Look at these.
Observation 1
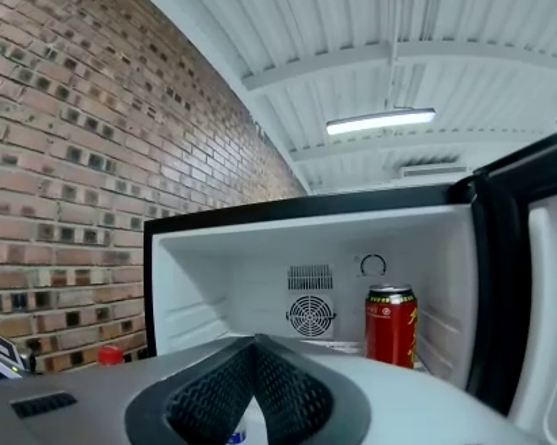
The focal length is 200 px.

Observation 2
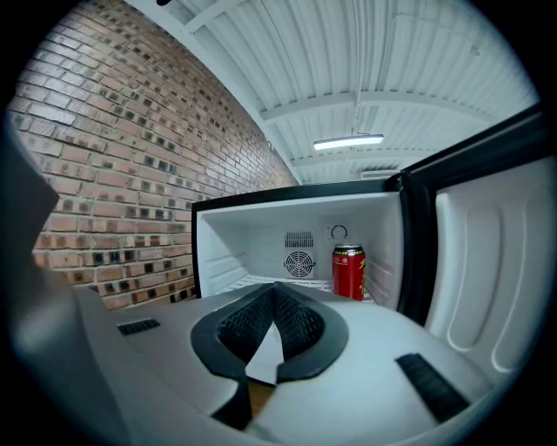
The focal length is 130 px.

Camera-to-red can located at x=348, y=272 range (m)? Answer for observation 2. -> ~0.213 meters.
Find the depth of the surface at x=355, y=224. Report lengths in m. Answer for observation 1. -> ~0.205 meters.
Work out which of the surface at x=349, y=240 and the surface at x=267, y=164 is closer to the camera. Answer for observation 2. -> The surface at x=349, y=240.
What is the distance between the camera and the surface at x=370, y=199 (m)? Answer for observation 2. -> ~0.175 meters.
